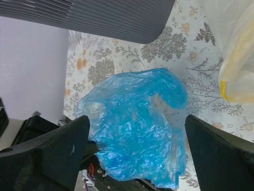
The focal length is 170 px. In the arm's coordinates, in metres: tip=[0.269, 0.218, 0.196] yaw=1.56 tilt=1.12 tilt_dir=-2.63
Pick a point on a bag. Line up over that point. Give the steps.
Bag: at (139, 123)
Where the gripper would land: (222, 109)
Error right in the image ≈ -0.067 m
Error up in the image ≈ -0.017 m
Image right, in the arm's axes = (cos(yaw), sin(yaw)) = (cos(1.56), sin(1.56)) = (0.011, 1.000)
Image up, in the arm's axes = (-sin(yaw), cos(yaw)) = (-1.000, 0.011)
Move = error right · image right + error up · image up = -0.067 · (0.011, 1.000) + (-0.017) · (-1.000, 0.011) = (0.016, -0.067) m
Target = tip + move = (0.269, 0.218) + (0.016, -0.067) = (0.285, 0.151) m
Length of the move = √(0.016² + (-0.067)²) = 0.069 m
Lined up already (within 0.02 m)? 0.069 ≥ 0.02, so no
